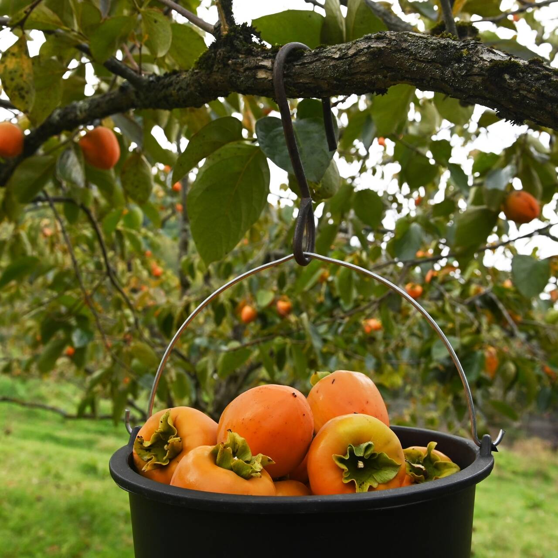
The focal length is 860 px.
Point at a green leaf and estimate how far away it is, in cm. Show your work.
Location: (227, 197)
Opposite edges: (203, 259), (249, 145)
Span in pixels = √((249 − 203)² + (259 − 145)²) = 123 px
Real span ≈ 11.4 cm
Distance from the camera = focal length × real span / span in pixels = 860 × 11.4 / 123 = 79.7 cm
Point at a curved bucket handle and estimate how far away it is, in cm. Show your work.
Location: (356, 269)
Opposite edges: (194, 311), (456, 355)
Span in pixels = √((456 − 194)² + (355 − 311)²) = 266 px
Real span ≈ 21.5 cm
Distance from the camera = focal length × real span / span in pixels = 860 × 21.5 / 266 = 69.5 cm
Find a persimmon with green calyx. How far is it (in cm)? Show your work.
Location: (225, 470)
Opposite edges: (176, 467), (268, 473)
Span in pixels = √((268 − 176)² + (473 − 467)²) = 92 px
Real span ≈ 6.3 cm
Distance from the camera = focal length × real span / span in pixels = 860 × 6.3 / 92 = 58.9 cm
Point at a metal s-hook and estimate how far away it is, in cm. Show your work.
Location: (295, 154)
Opposite edges: (290, 42), (308, 261)
Span in pixels = √((308 − 290)² + (261 − 42)²) = 220 px
Real span ≈ 17.0 cm
Distance from the camera = focal length × real span / span in pixels = 860 × 17.0 / 220 = 66.5 cm
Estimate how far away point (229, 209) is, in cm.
80.9
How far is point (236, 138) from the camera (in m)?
0.802
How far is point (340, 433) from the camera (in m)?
0.626
